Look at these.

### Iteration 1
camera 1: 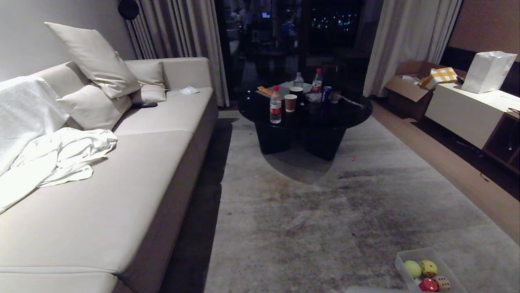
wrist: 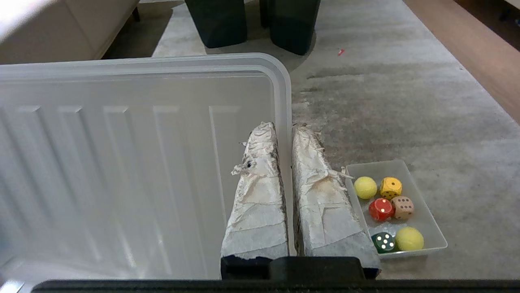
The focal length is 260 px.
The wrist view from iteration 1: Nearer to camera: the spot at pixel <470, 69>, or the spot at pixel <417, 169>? the spot at pixel <417, 169>
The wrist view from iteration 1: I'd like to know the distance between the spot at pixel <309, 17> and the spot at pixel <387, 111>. 0.528 m

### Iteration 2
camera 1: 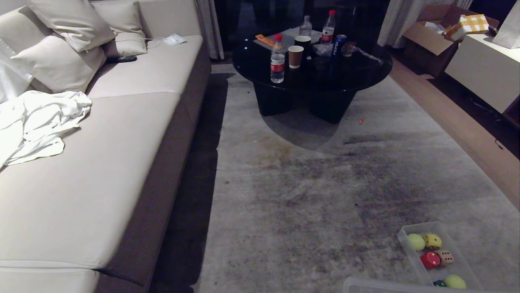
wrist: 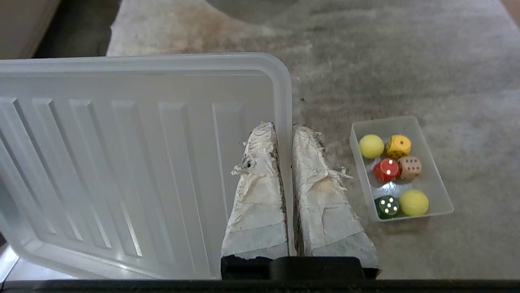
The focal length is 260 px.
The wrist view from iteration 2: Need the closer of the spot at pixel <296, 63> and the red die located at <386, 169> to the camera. the red die located at <386, 169>
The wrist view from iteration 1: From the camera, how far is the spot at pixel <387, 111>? 1.045 m
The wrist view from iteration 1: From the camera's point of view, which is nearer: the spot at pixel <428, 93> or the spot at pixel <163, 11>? the spot at pixel <428, 93>
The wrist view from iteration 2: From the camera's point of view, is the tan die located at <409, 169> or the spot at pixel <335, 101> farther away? the spot at pixel <335, 101>
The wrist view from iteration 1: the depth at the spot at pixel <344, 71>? 1.226 m
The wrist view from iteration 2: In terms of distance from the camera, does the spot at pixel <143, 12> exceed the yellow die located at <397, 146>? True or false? true
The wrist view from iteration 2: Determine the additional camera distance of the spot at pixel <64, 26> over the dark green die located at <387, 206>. 0.462 m
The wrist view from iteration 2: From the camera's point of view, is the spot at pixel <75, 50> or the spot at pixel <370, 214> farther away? the spot at pixel <75, 50>
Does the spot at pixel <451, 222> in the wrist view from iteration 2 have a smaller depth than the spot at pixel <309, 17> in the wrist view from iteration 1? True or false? true
